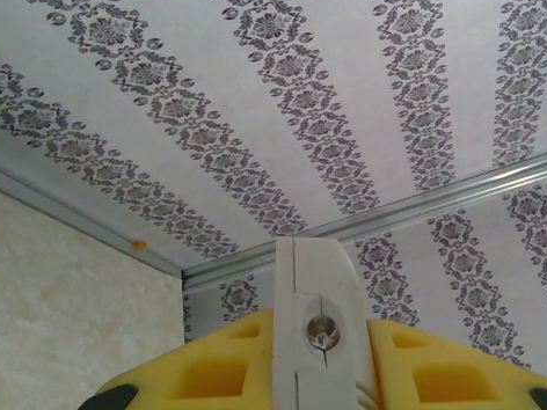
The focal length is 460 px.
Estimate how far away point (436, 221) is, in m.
0.807
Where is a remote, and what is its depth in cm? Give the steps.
Position in the image: (315, 331)
Opposite edges: (274, 342), (370, 342)
Apparent size = 370 - 274 = 96 px
True size ≈ 1.6 cm
Distance = focal length · true size / apparent size = 460 · 1.6 / 96 = 7.7 cm
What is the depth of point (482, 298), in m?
0.726
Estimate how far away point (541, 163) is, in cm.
78.4
